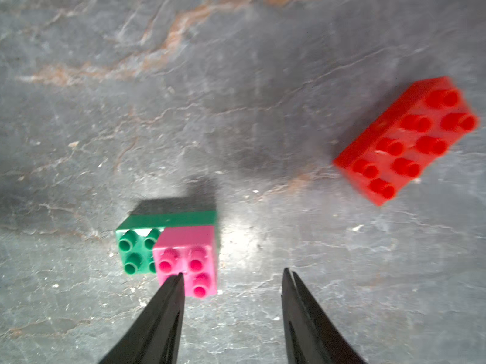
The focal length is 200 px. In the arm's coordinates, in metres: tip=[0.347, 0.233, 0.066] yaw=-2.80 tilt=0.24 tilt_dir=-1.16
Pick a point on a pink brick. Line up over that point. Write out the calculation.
Pink brick: at (184, 249)
Where the gripper would land: (232, 231)
Offset right in the picture ≈ -0.027 m
Offset up in the picture ≈ 0.008 m (measured parallel to the ground, though from here the point appears below the landing spot)
Picture right, in the arm's axes = (cos(yaw), sin(yaw)) = (cos(-2.80), sin(-2.80)) = (-0.942, -0.335)
Picture up, in the arm's axes = (-sin(yaw), cos(yaw)) = (0.335, -0.942)
Move = offset right × picture right + offset up × picture up = -0.027 × (-0.942, -0.335) + 0.008 × (0.335, -0.942) = (0.028, 0.002) m
New position = tip + move = (0.347, 0.233) + (0.028, 0.002) = (0.375, 0.235) m
Length of the move = √(0.028² + 0.002²) = 0.028 m
Lined up before the move (within 0.02 m)? 0.028 ≥ 0.02, so no
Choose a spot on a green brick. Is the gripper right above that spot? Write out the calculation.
Green brick: at (138, 233)
Where the gripper would land: (232, 231)
Offset right in the picture ≈ -0.062 m
Offset up in the picture ≈ 0.007 m
Picture right, in the arm's axes = (cos(yaw), sin(yaw)) = (cos(-2.80), sin(-2.80)) = (-0.942, -0.335)
Picture up, in the arm's axes = (-sin(yaw), cos(yaw)) = (0.335, -0.942)
Move = offset right × picture right + offset up × picture up = -0.062 × (-0.942, -0.335) + 0.007 × (0.335, -0.942) = (0.061, 0.014) m
New position = tip + move = (0.347, 0.233) + (0.061, 0.014) = (0.408, 0.247) m
Length of the move = √(0.061² + 0.014²) = 0.063 m
Lined up (within 0.02 m)? 0.063 ≥ 0.02, so no
